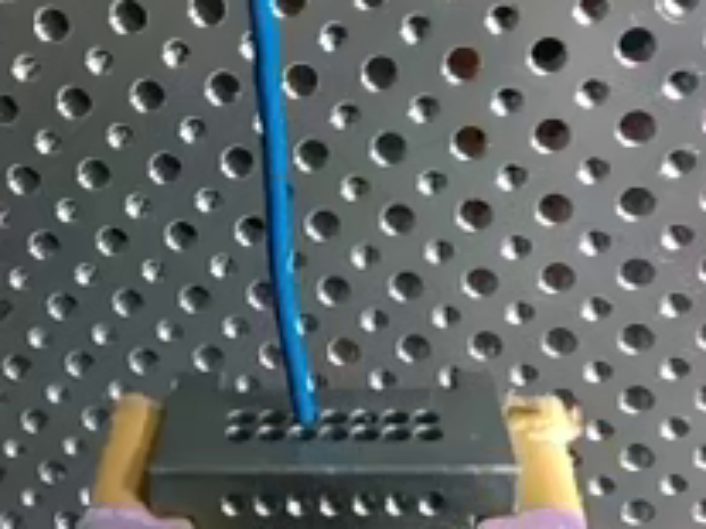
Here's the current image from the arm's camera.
<question>Find out if the point at column 421, row 503 is farther than 20 centimetres from the camera</question>
<answer>no</answer>
<question>So how far away from us is the point at column 370, row 428 in this picture? Tell me briefly.</question>
<answer>11.8 centimetres.</answer>
<question>How far would I have to move to get from the point at column 417, row 69 to the point at column 421, row 503 in a straight line? Tell me briefly.</question>
<answer>Best guess: 15.7 centimetres.</answer>
<question>What's the camera depth reading for the point at column 192, row 76? Answer in a sentence.</question>
<answer>I'd say 25.8 centimetres.</answer>
<question>Please tell me the depth of the point at column 335, row 295 as seen from the camera. Tell me briefly.</question>
<answer>28.6 centimetres, roughly.</answer>
<question>Along the viewing direction, how far away is the point at column 417, row 69? Tell me briefly.</question>
<answer>25.1 centimetres, roughly.</answer>
<question>If I'm looking through this camera, how far away is the point at column 387, row 73? Tell me briefly.</question>
<answer>Estimated at 25.6 centimetres.</answer>
